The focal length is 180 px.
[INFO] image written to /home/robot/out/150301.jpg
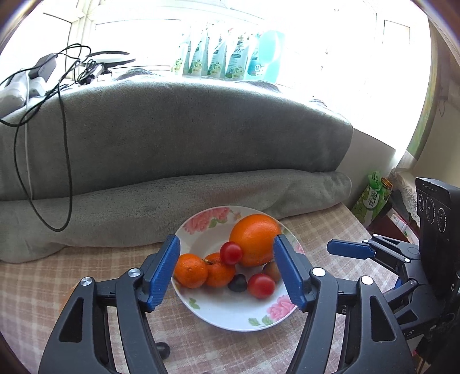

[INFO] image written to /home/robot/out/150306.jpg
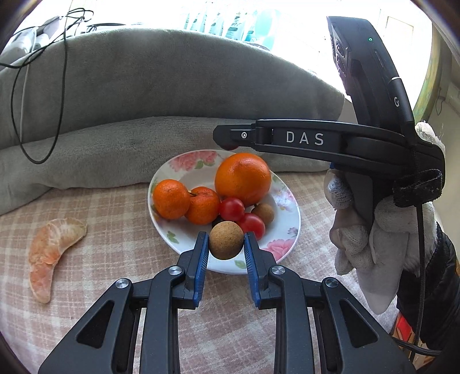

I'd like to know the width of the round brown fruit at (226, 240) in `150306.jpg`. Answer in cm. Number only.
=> 2.3
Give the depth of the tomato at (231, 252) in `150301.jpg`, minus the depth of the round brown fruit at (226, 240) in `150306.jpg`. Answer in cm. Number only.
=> 6.3
